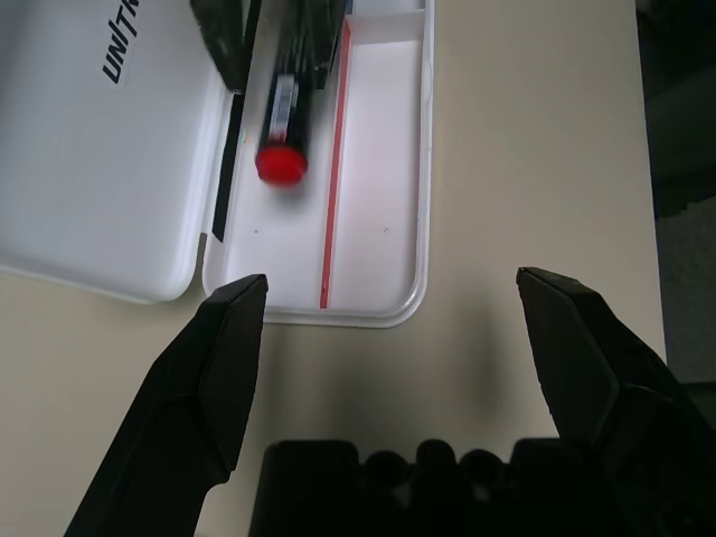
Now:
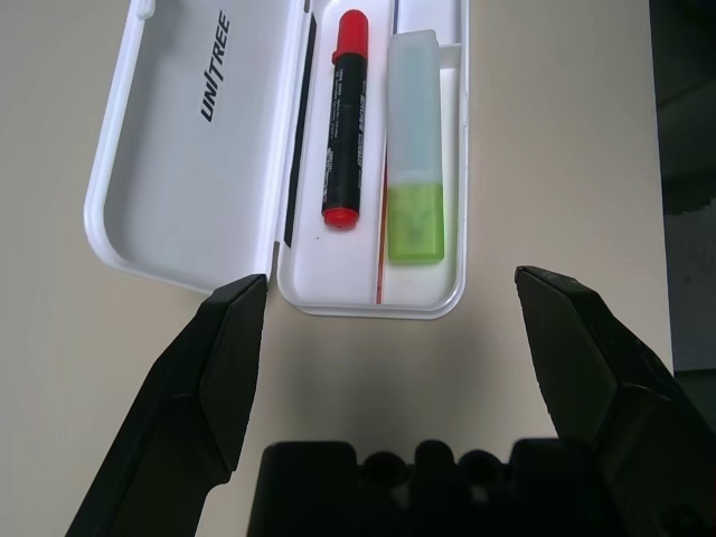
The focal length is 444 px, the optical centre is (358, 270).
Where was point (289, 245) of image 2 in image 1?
[220, 239]
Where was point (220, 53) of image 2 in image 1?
[133, 2]
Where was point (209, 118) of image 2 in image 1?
[115, 78]
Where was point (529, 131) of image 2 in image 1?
[499, 114]
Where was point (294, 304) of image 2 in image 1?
hidden
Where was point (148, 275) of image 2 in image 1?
[20, 273]
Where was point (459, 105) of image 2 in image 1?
[420, 83]
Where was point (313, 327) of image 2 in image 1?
hidden
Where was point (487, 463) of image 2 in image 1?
on the gripper
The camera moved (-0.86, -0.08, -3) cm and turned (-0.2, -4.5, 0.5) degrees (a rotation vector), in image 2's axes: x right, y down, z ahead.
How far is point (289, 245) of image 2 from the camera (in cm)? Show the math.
In image 1: (220, 239)
Lens distortion: small
Corrected for the turn = (220, 239) rotated by (0.2, 4.5, -0.5) degrees = (257, 239)
Disparity in x = 257 - 289 = -32 px
Pixels from centre = 257 - 358 = -101 px
Depth = (focal length × move right - pixels from centre × move ahead) / disparity = (444 × (-0.86) - (-101) × (-3)) / (-32) = (-381.84 - 303) / (-32) = -684.84 / (-32) = 21.4 cm
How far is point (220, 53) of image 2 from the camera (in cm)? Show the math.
In image 1: (133, 2)
Lens distortion: small
Corrected for the turn = (133, 2) rotated by (0.2, 4.5, -0.5) degrees = (173, 11)
Disparity in x = 173 - 220 = -47 px
Pixels from centre = 173 - 358 = -185 px
Depth = (focal length × move right - pixels from centre × move ahead) / disparity = (444 × (-0.86) - (-185) × (-3)) / (-47) = (-381.84 - 555) / (-47) = -936.84 / (-47) = 19.9 cm
